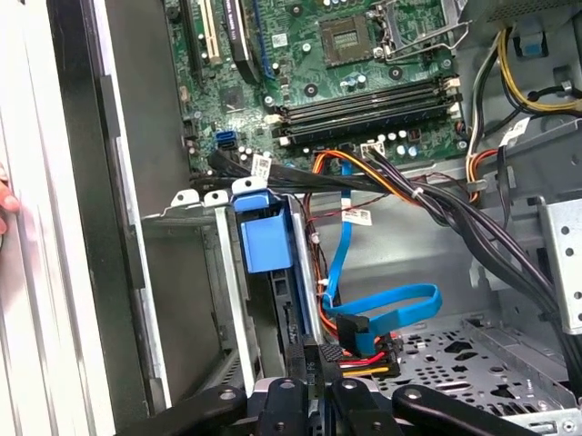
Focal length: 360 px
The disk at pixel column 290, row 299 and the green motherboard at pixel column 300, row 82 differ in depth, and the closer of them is the disk.
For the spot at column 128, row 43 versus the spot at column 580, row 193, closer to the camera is the spot at column 580, row 193.
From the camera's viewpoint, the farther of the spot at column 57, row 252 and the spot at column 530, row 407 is the spot at column 57, row 252.
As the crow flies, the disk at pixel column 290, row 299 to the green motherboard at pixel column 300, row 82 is 217 mm.
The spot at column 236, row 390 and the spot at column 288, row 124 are 250 mm apart.
